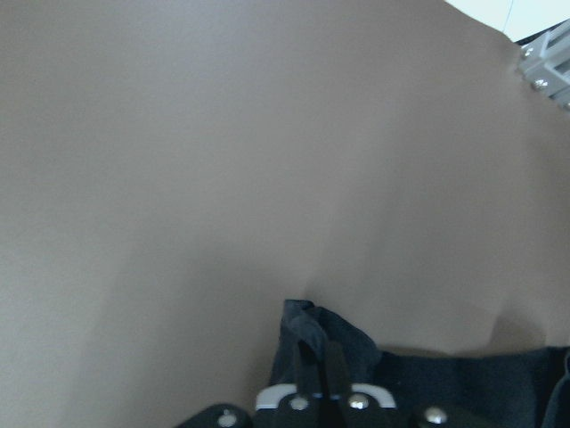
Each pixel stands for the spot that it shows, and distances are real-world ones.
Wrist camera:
need distance the point at (43, 55) to the point at (437, 390)
Answer: Roughly 10.8 inches.
Find which of the point at (492, 225) and the point at (271, 216) lies farther from the camera.
Answer: The point at (492, 225).
In this picture, how far from the camera is the point at (437, 390)?
Answer: Roughly 8.9 inches.
depth from camera for the point at (205, 65)
Answer: Roughly 9.3 inches.
